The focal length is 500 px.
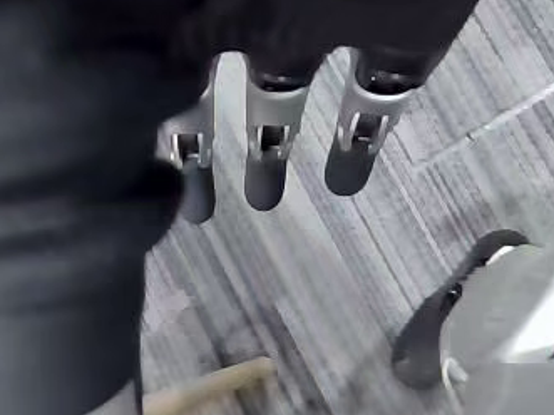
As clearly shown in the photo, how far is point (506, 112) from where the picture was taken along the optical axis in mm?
578

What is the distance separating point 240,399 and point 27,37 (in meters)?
0.649

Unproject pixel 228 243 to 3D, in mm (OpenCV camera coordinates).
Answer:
(-63, 46, 650)

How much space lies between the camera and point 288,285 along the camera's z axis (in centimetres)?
62.5

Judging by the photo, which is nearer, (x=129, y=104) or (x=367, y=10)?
(x=129, y=104)

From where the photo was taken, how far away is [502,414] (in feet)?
0.626

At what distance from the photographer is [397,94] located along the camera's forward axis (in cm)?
13.6

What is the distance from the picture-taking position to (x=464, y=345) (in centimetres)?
26.3

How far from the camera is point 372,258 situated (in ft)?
1.973

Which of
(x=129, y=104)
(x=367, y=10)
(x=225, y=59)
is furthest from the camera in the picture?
(x=225, y=59)

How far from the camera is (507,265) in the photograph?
10.66 inches

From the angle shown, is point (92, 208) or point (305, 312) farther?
point (305, 312)

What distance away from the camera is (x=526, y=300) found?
0.240 meters

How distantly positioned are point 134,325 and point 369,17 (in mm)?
53

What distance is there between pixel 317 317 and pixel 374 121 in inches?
19.25

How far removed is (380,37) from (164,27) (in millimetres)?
42

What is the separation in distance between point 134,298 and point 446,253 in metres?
0.563

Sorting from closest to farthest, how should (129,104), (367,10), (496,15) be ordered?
(129,104) < (367,10) < (496,15)

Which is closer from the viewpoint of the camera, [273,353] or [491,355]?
[491,355]

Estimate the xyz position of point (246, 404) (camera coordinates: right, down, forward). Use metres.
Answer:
(-0.038, 0.255, 0.629)

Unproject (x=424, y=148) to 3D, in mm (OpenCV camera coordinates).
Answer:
(164, -65, 596)

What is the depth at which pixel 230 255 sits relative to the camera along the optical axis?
0.649 meters

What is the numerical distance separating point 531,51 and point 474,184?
14.5 cm
